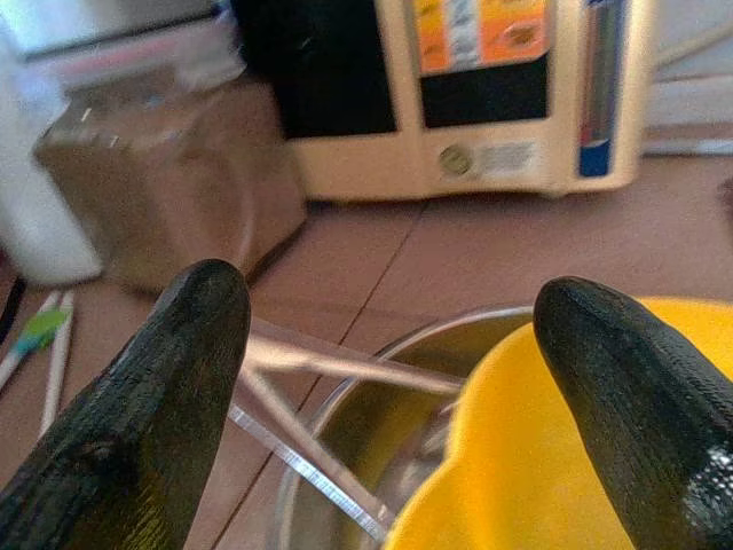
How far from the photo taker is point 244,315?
0.10 meters

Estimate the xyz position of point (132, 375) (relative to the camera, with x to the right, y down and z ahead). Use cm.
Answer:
(-3.3, 1.4, 6.5)

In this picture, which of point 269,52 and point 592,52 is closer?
point 592,52

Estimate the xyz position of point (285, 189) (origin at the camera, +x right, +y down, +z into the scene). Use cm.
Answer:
(-5.4, -5.6, 30.4)

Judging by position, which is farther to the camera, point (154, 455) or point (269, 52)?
point (269, 52)

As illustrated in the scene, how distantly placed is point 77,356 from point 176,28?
197 millimetres

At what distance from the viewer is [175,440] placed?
6.6 cm

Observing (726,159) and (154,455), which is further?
(726,159)

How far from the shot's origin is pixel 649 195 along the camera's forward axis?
289 millimetres

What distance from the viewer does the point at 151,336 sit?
0.07 meters

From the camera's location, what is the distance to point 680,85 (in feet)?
1.17

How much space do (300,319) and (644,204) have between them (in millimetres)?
219

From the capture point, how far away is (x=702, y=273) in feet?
0.74

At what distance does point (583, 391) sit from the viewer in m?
0.08

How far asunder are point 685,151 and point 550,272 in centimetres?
16.8

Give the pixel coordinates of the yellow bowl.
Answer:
[538,458]

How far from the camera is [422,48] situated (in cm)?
25.3

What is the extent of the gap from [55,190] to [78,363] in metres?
0.10
